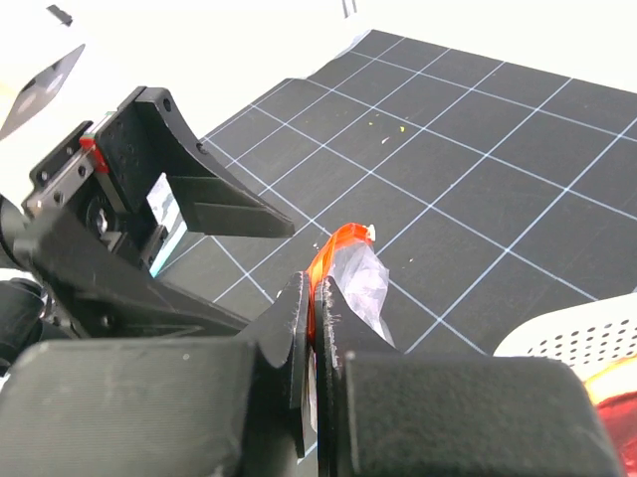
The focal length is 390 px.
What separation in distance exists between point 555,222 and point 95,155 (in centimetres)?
42.6

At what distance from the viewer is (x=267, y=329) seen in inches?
3.50

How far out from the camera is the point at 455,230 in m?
0.441

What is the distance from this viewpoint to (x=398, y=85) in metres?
0.639

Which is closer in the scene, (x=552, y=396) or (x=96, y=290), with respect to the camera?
(x=552, y=396)

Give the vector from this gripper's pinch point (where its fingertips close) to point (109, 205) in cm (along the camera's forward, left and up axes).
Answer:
(5.9, 11.0, 3.6)

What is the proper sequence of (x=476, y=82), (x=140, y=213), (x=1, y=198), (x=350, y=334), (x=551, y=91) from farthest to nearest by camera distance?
1. (x=476, y=82)
2. (x=551, y=91)
3. (x=140, y=213)
4. (x=1, y=198)
5. (x=350, y=334)

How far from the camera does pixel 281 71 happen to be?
30.02 inches

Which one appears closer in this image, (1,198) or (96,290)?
(96,290)

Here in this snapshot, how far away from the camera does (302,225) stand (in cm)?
50.9

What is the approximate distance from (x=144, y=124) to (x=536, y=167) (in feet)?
1.428

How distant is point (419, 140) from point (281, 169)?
0.675ft

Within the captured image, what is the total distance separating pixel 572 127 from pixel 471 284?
0.866 ft

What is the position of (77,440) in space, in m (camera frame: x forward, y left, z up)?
(0.029, 0.018, -0.015)

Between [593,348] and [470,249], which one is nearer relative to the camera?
[593,348]

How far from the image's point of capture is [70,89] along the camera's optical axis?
23.41 inches

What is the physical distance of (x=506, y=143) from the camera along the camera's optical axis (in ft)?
1.639

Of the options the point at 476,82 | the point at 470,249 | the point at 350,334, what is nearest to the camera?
the point at 350,334

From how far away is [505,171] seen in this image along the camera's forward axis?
47.3 cm

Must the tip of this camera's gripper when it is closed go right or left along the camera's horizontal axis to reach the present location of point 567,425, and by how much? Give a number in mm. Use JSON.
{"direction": "right", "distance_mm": 22}

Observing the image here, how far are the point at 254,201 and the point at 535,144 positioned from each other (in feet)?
1.323

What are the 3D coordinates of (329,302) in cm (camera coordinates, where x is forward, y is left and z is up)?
(10.8, -0.3, -1.8)

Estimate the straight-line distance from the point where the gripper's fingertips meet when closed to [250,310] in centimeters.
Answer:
31.7

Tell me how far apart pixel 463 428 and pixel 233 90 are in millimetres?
802

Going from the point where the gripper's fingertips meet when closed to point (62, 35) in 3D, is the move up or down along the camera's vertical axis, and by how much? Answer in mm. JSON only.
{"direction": "up", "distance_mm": 94}

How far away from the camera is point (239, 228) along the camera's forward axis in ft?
0.872

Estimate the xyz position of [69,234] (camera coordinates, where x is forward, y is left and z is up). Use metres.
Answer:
(0.150, 0.097, 0.002)
